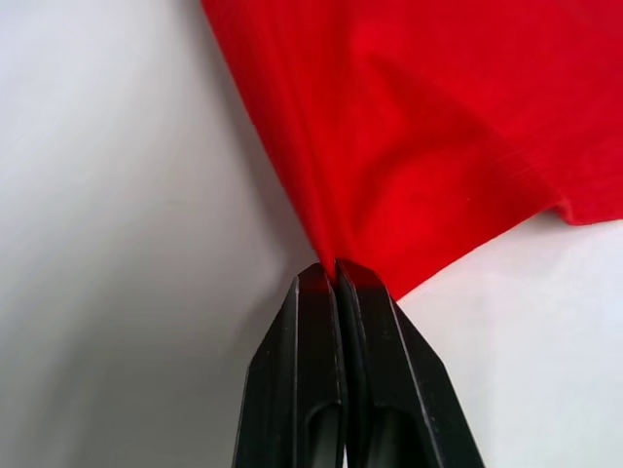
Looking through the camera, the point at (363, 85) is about 12cm away.
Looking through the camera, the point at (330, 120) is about 12cm away.
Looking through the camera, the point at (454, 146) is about 11cm away.
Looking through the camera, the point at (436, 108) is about 12cm away.
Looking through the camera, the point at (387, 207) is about 10cm away.
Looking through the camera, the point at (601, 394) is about 10cm away.
